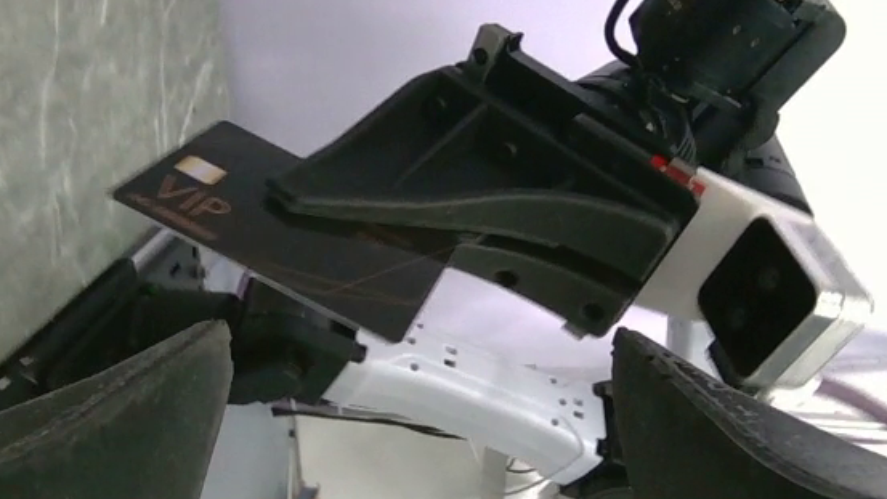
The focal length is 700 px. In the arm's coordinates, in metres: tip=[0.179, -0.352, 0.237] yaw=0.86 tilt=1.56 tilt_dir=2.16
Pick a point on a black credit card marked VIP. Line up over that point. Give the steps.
Black credit card marked VIP: at (251, 230)
Spot straight below the gripper: left of the image
Error right in the image ≈ 0.025 m
Error up in the image ≈ 0.039 m
Image right, in the arm's axes = (cos(yaw), sin(yaw)) = (cos(0.86), sin(0.86)) = (0.652, 0.758)
Image up, in the arm's axes = (-sin(yaw), cos(yaw)) = (-0.758, 0.652)
Move = error right × image right + error up × image up = 0.025 × (0.652, 0.758) + 0.039 × (-0.758, 0.652) = (-0.013, 0.044) m
Goal = tip + move = (0.179, -0.352) + (-0.013, 0.044) = (0.166, -0.308) m
Length of the move = √((-0.013)² + 0.044²) = 0.046 m
Lined up before moving (within 0.02 m)? 0.046 ≥ 0.02, so no
